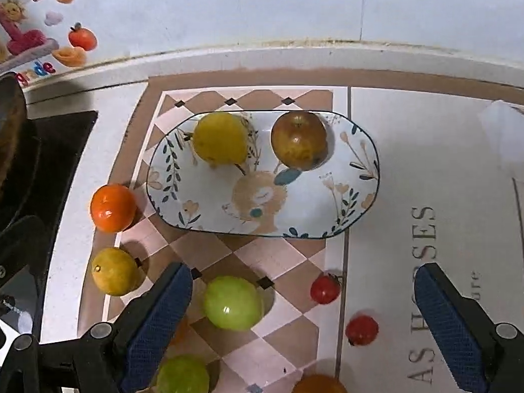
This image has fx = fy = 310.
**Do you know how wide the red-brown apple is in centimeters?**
6.3 centimeters

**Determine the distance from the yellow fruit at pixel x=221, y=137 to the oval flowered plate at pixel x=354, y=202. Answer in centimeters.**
15.9 centimeters

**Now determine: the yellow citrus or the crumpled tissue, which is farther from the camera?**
The crumpled tissue

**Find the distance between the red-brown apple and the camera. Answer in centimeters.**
31.4 centimeters

